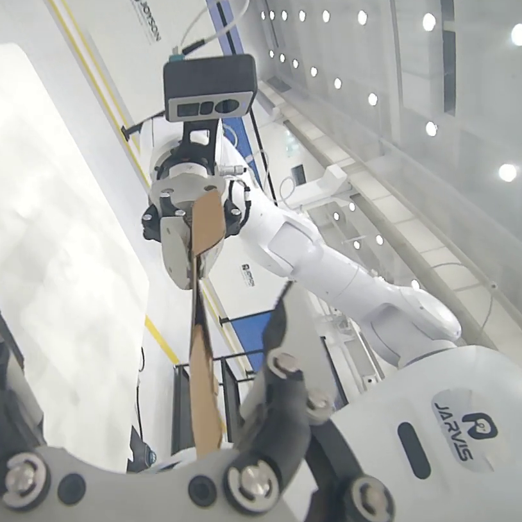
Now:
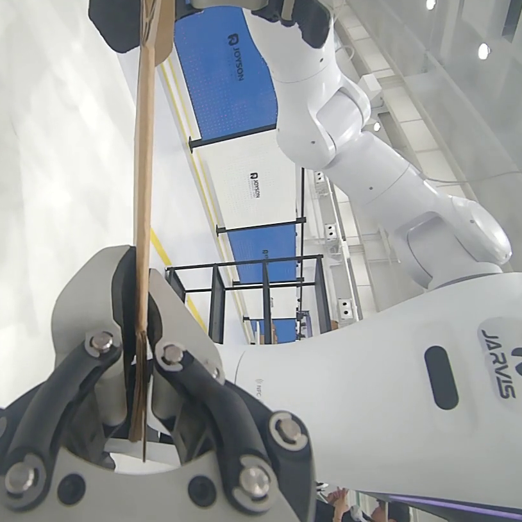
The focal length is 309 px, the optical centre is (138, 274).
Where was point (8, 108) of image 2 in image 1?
[41, 275]
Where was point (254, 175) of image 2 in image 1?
[245, 266]
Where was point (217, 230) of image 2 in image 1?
[220, 321]
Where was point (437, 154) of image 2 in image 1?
[415, 222]
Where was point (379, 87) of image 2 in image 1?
[344, 174]
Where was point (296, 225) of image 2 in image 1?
hidden
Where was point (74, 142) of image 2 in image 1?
[86, 285]
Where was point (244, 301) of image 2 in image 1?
hidden
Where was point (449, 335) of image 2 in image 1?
[411, 411]
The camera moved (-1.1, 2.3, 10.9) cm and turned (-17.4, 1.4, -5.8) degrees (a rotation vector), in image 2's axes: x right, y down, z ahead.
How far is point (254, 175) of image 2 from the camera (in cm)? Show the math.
Same point in image 1: (245, 266)
Lens distortion: small
With the camera's turn undone = (245, 266) rotated by (17.4, -1.4, 5.8) degrees = (247, 180)
Shift in x = 247 − 254 = -7 px, too small to triangulate
Depth by eye ≈ 356.1 cm
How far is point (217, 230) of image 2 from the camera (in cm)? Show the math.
Same point in image 1: (220, 321)
Lens distortion: small
With the camera's turn undone = (220, 321) rotated by (17.4, -1.4, 5.8) degrees = (211, 234)
Shift in x = 211 − 217 = -6 px, too small to triangulate
Depth by eye ≈ 410.2 cm
